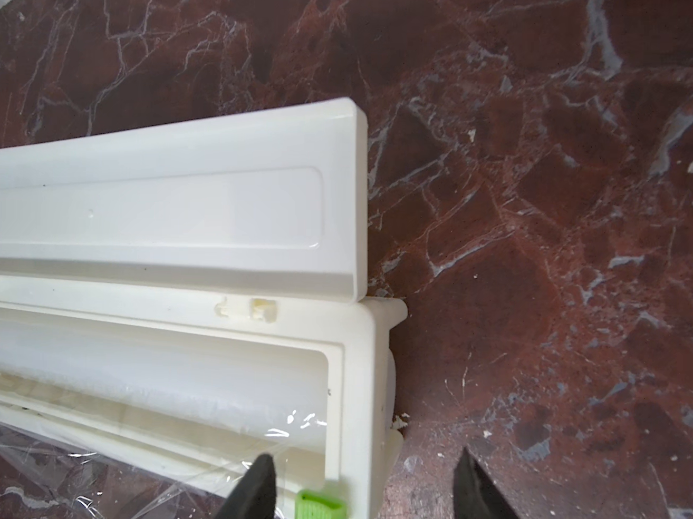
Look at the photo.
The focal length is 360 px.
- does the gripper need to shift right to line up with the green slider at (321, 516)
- no
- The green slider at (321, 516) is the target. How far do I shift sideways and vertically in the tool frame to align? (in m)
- To line the gripper up with the green slider at (321, 516) in its own frame, it should move 0.016 m to the left and 0.057 m down.
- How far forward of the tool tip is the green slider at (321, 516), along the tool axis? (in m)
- The axial distance from the jaws to the green slider at (321, 516) is 0.022 m.
